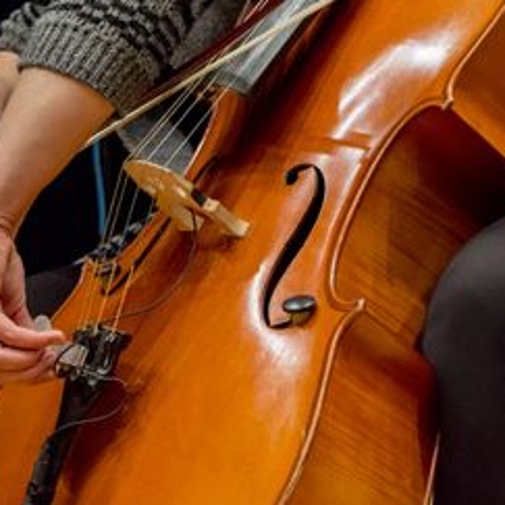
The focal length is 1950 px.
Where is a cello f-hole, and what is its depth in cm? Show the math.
Position in the image: (294, 248)
Edge pixels: (277, 327), (312, 165)
Apparent span = sqrt((312 - 277)^2 + (327 - 165)^2) = 166 px
Physical span ≈ 13.0 cm
Distance = focal length * physical span / apparent span = 1950 * 13.0 / 166 = 152.7 cm
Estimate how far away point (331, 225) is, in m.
1.498
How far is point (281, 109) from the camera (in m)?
1.619
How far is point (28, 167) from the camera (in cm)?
153.8
